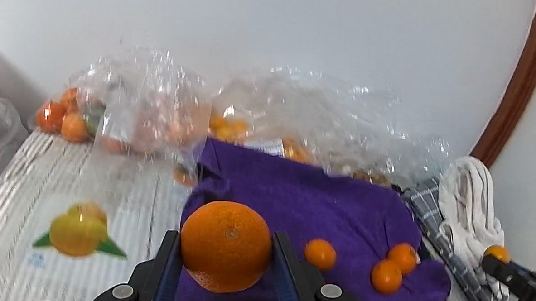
| depth reading for the large orange seen at column 224, row 238 | 4 inches |
